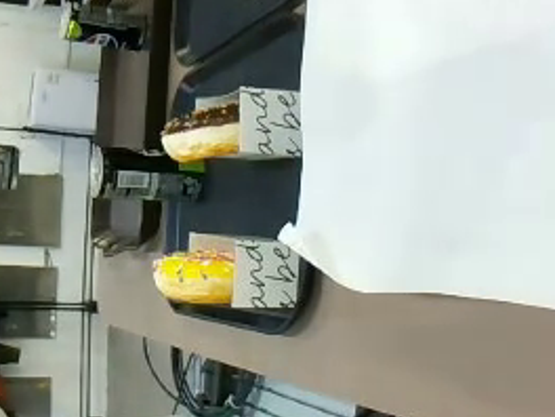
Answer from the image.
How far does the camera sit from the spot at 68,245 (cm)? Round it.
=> 440 centimetres
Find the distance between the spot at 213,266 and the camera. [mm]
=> 595 millimetres
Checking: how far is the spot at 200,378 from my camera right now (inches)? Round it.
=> 43 inches
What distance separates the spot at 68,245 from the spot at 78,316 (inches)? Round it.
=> 17 inches
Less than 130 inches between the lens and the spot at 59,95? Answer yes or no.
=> No
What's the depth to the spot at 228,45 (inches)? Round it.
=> 30 inches
